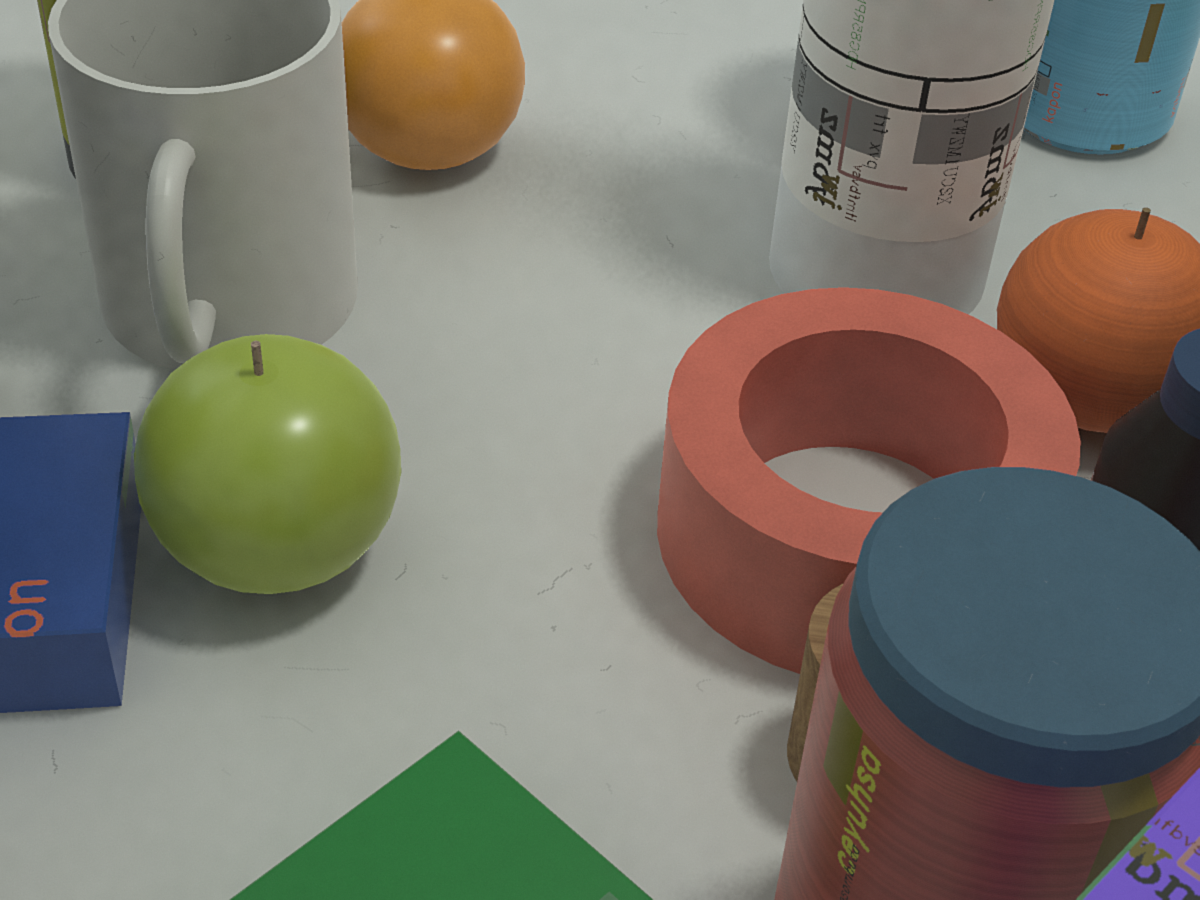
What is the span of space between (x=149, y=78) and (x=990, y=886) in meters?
0.389

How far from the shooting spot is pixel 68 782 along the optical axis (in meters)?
0.471

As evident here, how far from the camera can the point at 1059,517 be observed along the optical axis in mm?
367

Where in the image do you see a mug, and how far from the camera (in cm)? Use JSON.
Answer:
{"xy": [212, 157], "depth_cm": 53.0}

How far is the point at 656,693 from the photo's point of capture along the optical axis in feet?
1.642

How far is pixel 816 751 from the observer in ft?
1.242

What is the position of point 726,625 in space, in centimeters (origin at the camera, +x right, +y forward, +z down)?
(3.5, 51.2, 4.9)

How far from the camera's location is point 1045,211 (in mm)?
671

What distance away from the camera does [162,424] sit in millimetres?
486

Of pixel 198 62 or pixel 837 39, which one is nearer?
pixel 837 39

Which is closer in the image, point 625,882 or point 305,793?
point 625,882

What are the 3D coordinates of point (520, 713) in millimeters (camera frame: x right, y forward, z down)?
(-21, 493, 71)

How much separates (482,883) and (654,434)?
191mm

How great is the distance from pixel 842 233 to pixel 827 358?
62 mm

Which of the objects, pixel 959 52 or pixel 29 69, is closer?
pixel 959 52

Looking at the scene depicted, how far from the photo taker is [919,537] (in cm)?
36.1

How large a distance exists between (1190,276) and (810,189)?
0.122m

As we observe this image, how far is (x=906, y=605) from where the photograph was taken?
348 mm
